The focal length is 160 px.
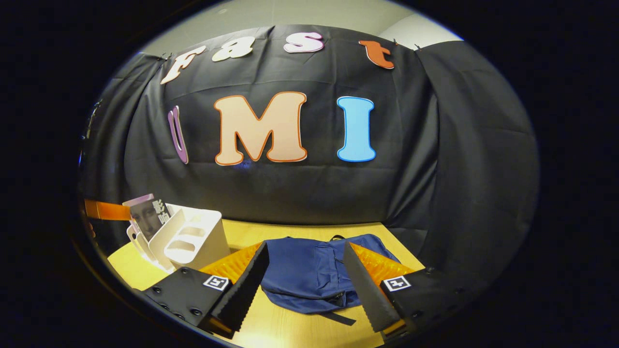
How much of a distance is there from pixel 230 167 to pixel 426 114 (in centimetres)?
93.9

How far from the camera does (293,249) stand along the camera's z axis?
37.0cm

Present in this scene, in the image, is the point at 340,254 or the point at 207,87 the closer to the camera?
the point at 340,254

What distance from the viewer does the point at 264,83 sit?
47.7cm

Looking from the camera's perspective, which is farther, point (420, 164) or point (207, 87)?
point (420, 164)

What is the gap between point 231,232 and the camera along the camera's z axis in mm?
524

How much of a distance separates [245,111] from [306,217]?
0.533 m

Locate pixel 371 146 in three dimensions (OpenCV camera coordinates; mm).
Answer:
(238, -141, 562)

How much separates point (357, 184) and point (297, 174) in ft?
0.796

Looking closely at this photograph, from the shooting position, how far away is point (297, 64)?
1.543ft

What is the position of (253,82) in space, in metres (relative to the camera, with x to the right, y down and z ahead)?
(-0.223, -0.428, 0.471)

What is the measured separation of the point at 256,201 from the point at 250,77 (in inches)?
22.98

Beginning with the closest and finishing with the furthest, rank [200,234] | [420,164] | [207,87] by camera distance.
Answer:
[200,234], [207,87], [420,164]

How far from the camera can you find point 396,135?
556mm

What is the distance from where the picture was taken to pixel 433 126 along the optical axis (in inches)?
21.70

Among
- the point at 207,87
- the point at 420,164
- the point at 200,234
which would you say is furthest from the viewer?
the point at 420,164

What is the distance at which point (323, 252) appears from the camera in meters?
0.378

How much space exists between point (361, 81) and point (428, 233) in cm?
92.6

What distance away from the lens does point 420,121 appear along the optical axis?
547 millimetres

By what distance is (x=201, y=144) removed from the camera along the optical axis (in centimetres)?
51.5

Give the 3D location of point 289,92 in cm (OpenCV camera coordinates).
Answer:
(-7.7, -36.4, 49.0)

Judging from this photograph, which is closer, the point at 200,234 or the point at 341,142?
the point at 200,234

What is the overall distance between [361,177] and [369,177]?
3.2 centimetres
